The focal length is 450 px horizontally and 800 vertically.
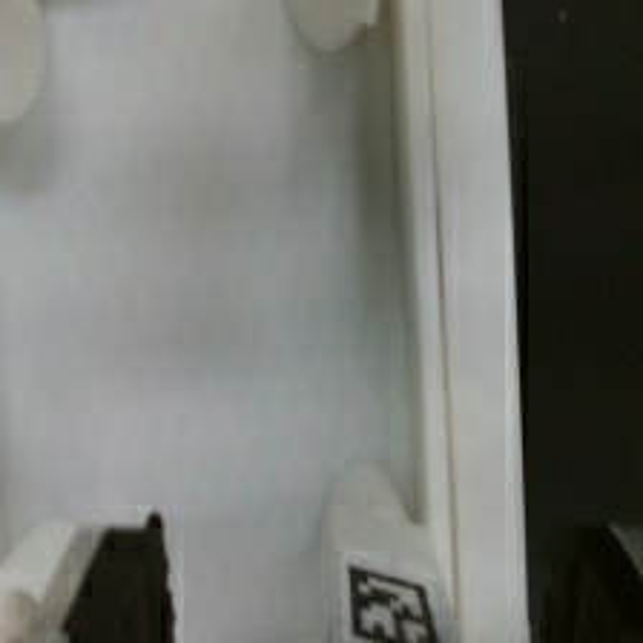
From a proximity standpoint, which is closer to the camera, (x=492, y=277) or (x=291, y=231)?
(x=492, y=277)

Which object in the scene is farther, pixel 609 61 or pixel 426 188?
pixel 609 61

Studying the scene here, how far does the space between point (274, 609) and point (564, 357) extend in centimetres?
11.8

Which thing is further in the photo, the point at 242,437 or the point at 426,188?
the point at 242,437

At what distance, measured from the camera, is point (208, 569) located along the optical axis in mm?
169

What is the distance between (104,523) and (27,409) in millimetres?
36

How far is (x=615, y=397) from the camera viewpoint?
16.4cm

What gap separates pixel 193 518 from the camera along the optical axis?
168mm

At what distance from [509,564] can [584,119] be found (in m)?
0.088

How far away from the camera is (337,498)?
0.160m

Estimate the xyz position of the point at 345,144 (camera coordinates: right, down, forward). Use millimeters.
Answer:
(7, -33, 157)

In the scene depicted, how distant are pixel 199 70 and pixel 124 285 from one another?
0.165 feet

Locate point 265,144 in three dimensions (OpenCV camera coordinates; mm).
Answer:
(-21, -33, 157)

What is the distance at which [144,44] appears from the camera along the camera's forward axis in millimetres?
155

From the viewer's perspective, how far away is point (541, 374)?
0.534ft

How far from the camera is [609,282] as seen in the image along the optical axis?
0.526 feet

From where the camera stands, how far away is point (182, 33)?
0.155 m

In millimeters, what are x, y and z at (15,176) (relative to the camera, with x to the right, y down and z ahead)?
(-109, -28, 159)

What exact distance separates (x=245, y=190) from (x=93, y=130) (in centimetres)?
5.4

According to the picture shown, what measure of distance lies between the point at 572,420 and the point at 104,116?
0.176m

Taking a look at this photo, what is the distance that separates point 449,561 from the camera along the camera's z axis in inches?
5.53
